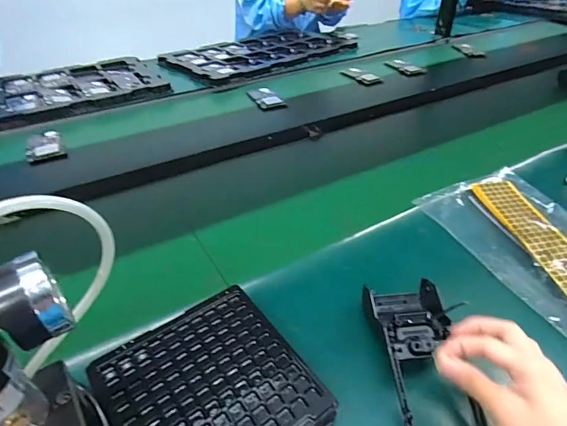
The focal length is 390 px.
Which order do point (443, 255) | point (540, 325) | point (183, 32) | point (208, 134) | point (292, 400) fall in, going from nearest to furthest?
point (292, 400) < point (540, 325) < point (443, 255) < point (208, 134) < point (183, 32)

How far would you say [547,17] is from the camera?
1531 millimetres

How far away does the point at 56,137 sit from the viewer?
79.8cm

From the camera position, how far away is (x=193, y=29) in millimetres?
2254

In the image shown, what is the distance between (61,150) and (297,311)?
60.0 cm

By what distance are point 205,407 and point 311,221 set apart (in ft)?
1.47

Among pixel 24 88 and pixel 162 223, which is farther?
pixel 24 88

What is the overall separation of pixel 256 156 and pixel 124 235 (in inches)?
11.40

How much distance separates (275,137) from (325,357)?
0.49 metres

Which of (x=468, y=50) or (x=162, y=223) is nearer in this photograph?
(x=162, y=223)

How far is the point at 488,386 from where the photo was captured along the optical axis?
0.986 ft

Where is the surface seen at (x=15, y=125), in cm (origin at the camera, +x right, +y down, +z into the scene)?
(-56.0, -18.2, 82.2)

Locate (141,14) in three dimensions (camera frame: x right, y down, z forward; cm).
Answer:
(-74.7, -104.3, 206.8)

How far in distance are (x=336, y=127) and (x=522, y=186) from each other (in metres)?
0.38

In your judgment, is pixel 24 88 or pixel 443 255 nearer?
pixel 443 255

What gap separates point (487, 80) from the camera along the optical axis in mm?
1055

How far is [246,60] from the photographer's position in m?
1.17

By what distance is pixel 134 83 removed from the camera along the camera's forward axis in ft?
3.23

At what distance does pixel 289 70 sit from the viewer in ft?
3.63

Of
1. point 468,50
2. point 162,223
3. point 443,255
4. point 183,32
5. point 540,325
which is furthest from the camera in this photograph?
point 183,32

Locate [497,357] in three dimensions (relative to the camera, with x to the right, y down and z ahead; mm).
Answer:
(168, 114, 309)

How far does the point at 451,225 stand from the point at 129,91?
2.629 feet

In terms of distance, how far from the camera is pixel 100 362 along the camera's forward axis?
0.36m
